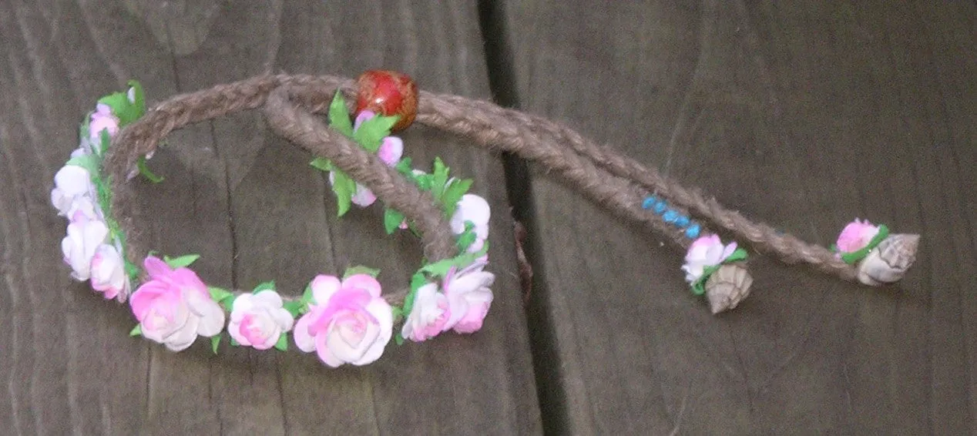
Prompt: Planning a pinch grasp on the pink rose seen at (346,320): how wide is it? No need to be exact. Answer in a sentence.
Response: The real-world width of the pink rose seen at (346,320) is close to 3 cm.

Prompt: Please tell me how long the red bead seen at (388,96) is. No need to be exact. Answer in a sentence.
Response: The estimated length of the red bead seen at (388,96) is 2 cm.

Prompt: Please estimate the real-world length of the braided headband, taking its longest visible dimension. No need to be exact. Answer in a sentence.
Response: The actual length of the braided headband is close to 28 cm.

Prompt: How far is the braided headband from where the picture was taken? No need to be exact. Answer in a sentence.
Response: The camera is separated from the braided headband by 54 cm.

